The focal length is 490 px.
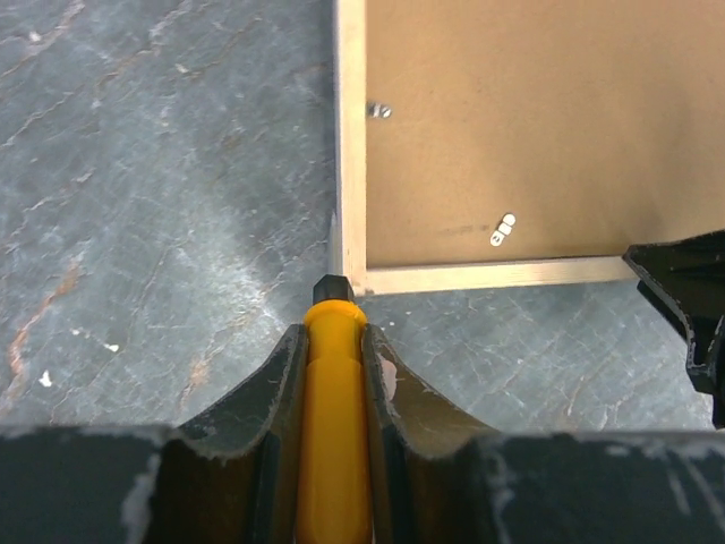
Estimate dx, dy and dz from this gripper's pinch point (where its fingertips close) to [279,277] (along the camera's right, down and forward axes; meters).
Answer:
(-0.047, -0.016, 0.171)

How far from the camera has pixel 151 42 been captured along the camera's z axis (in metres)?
0.274

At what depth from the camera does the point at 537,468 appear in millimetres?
33

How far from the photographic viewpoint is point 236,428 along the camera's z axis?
0.073m

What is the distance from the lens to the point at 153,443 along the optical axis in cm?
3.3

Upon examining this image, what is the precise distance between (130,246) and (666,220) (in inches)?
14.24

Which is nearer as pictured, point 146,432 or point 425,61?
point 146,432

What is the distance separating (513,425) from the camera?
0.381m

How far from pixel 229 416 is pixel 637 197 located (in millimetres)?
345

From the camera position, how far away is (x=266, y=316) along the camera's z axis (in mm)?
324

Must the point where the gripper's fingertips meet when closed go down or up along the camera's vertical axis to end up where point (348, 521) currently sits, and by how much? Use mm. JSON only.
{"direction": "down", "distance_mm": 27}

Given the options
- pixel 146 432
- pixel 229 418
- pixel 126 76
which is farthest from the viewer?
pixel 126 76

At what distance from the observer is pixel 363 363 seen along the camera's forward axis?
0.122 meters

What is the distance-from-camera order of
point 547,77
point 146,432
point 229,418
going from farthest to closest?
point 547,77 → point 229,418 → point 146,432

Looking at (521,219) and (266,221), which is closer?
(266,221)

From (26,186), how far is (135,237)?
6.7cm

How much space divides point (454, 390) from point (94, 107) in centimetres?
30.1

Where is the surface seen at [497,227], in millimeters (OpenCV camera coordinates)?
(89, -30, 328)

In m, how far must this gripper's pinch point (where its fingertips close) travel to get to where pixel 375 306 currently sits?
0.189

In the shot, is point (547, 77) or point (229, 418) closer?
point (229, 418)

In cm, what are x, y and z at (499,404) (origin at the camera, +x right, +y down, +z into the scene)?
(10.3, 10.0, 37.4)

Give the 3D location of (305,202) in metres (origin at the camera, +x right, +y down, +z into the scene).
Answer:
(-0.037, -0.044, 0.312)

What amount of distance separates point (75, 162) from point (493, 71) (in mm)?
258

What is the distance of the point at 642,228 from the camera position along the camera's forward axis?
0.349m

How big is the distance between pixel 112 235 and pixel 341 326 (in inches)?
8.81

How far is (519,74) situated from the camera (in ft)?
1.011

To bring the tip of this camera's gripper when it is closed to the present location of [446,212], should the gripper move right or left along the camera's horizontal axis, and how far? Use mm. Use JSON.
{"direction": "right", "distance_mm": 62}
